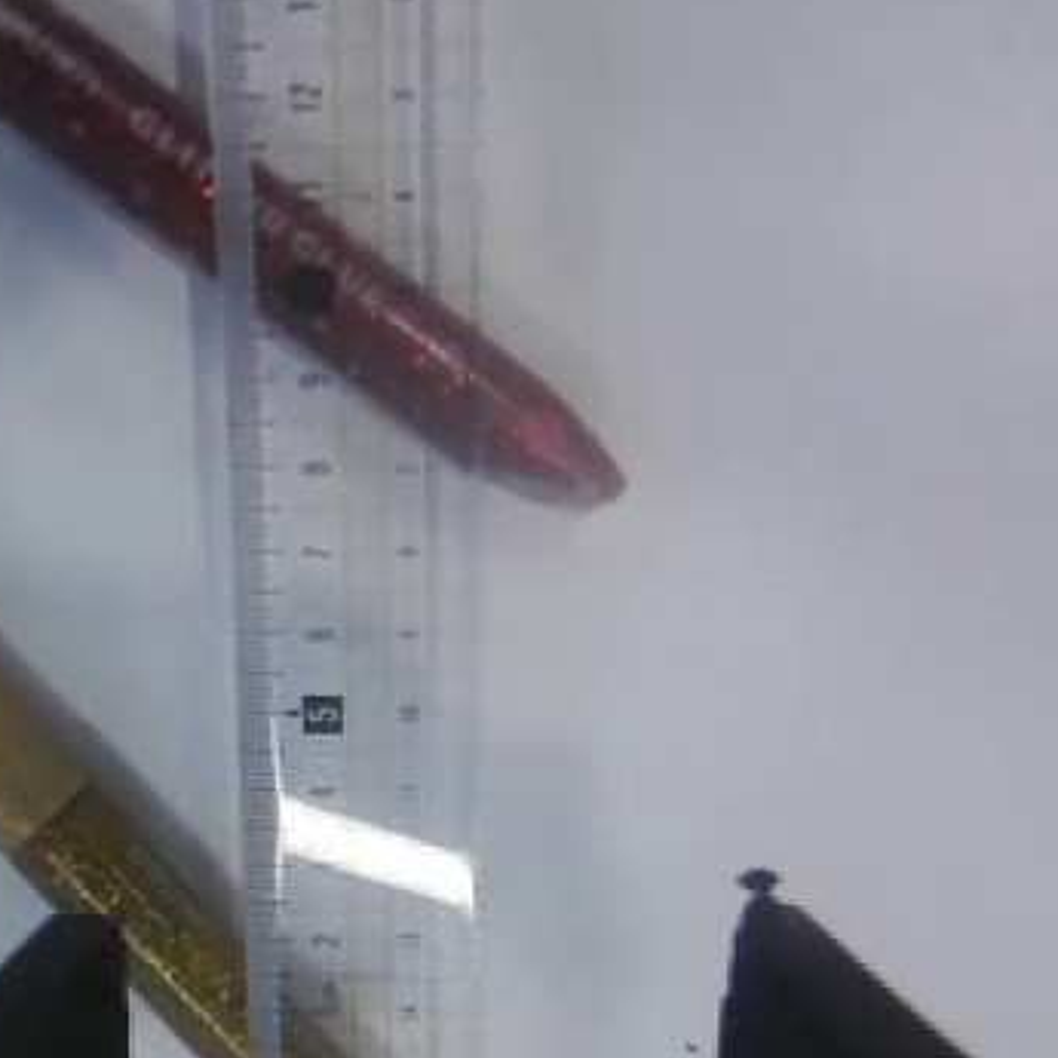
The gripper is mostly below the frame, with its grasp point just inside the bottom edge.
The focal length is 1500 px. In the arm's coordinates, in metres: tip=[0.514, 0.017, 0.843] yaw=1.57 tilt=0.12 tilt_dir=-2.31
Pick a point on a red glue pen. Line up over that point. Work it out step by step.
Red glue pen: pixel (118, 127)
Going straight down, the gripper lands at: (470, 700)
Error right in the image ≈ -0.039 m
Error up in the image ≈ 0.070 m
Image right, in the arm's axes = (cos(yaw), sin(yaw)) = (cos(1.57), sin(1.57)) = (0.001, 1.000)
Image up, in the arm's axes = (-sin(yaw), cos(yaw)) = (-1.000, 0.001)
Move = error right × image right + error up × image up = -0.039 × (0.001, 1.000) + 0.070 × (-1.000, 0.001) = (-0.070, -0.039) m
Target = tip + move = (0.514, 0.017) + (-0.070, -0.039) = (0.444, -0.022) m
Length of the move = √((-0.070)² + (-0.039)²) = 0.080 m
Lined up to begin with (within 0.02 m)? 0.080 ≥ 0.02, so no
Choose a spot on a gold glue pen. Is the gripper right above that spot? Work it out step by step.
Gold glue pen: pixel (182, 946)
Going straight down, the gripper lands at: (470, 700)
Error right in the image ≈ -0.036 m
Error up in the image ≈ -0.030 m
Image right, in the arm's axes = (cos(yaw), sin(yaw)) = (cos(1.57), sin(1.57)) = (0.001, 1.000)
Image up, in the arm's axes = (-sin(yaw), cos(yaw)) = (-1.000, 0.001)
Move = error right × image right + error up × image up = -0.036 × (0.001, 1.000) + (-0.030) × (-1.000, 0.001) = (0.030, -0.036) m
Target = tip + move = (0.514, 0.017) + (0.030, -0.036) = (0.544, -0.019) m
Length of the move = √(0.030² + (-0.036)²) = 0.047 m
Lined up (within 0.02 m)? 0.047 ≥ 0.02, so no
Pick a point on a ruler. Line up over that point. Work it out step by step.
Ruler: pixel (351, 516)
Going straight down, the gripper lands at: (470, 700)
Error right in the image ≈ -0.015 m
Error up in the image ≈ 0.024 m
Image right, in the arm's axes = (cos(yaw), sin(yaw)) = (cos(1.57), sin(1.57)) = (0.001, 1.000)
Image up, in the arm's axes = (-sin(yaw), cos(yaw)) = (-1.000, 0.001)
Move = error right × image right + error up × image up = -0.015 × (0.001, 1.000) + 0.024 × (-1.000, 0.001) = (-0.024, -0.015) m
Target = tip + move = (0.514, 0.017) + (-0.024, -0.015) = (0.490, 0.002) m
Length of the move = √((-0.024)² + (-0.015)²) = 0.028 m
Lined up to begin with (within 0.02 m)? 0.028 ≥ 0.02, so no
